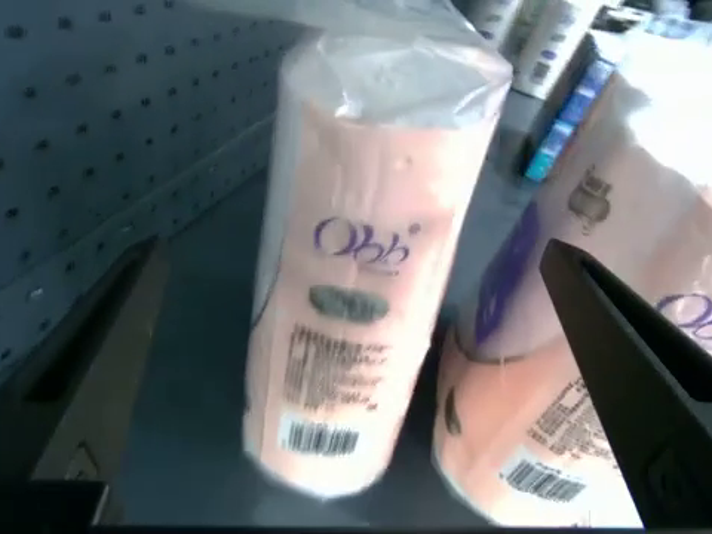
In terms of depth, which comes first from the camera: the surface at (407, 462) or the barcode located at (324, 436)? the barcode located at (324, 436)
Straight-line distance, the barcode located at (324, 436) to the surface at (651, 401), in inches? 5.4 inches
which is nearer, the surface at (549, 46) or the surface at (651, 401) the surface at (651, 401)
Taking the surface at (439, 132) as the closer one, how much farther is the surface at (559, 508), in inches? 3.8 inches
Guess how far the surface at (367, 86) is from the lens. (Unit: inches) 4.8 inches
Please report the distance between the lens and the surface at (264, 502). (Unit: inches) 9.1 inches
